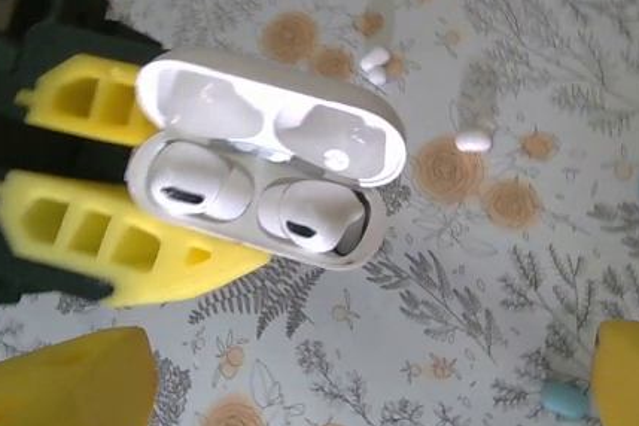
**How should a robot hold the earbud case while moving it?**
Grip the base gently and keep it level so the earbuds don't fall out.

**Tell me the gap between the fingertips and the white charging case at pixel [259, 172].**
Roughly 0.051 meters

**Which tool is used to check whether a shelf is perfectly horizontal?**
A spirit level

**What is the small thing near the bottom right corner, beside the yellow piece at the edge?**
A small, rounded teal object

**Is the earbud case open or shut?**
The earbud case is open.

